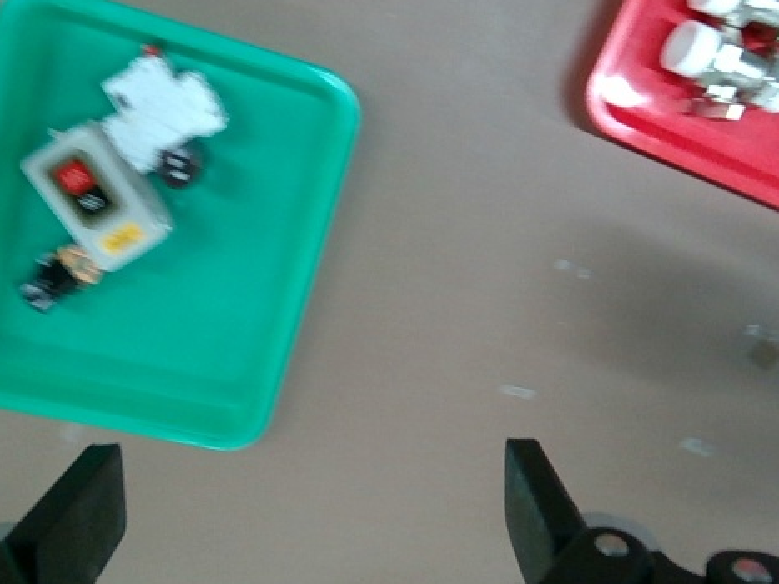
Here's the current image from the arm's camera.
Find the left/right offset of the green tray at 237,302 relative to the tips of the gripper. I need it in m.
It comes to 0.092 m to the left.
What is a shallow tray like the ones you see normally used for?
It is normally used for holding and sorting small items so they stay together.
If the end effector travels 0.2 m straight along where it's pointed, does it stop short of the green tray at 237,302?
yes
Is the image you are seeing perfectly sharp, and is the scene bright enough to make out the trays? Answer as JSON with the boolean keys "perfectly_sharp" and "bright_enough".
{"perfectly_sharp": false, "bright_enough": true}
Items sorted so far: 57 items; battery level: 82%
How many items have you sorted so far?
I have sorted 57 items so far.
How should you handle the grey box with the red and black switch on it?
Grip it gently by its sides and avoid pressing the switch.
